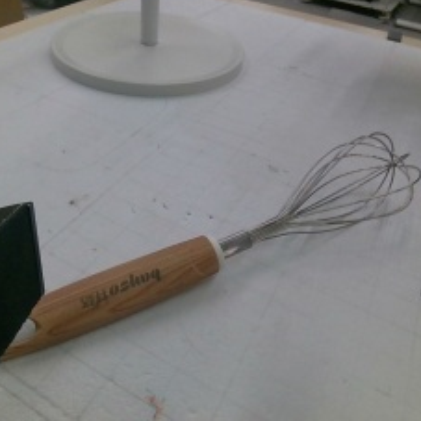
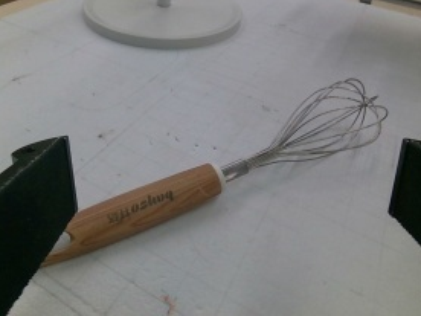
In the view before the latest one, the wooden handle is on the left.
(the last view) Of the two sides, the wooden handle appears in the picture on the left.
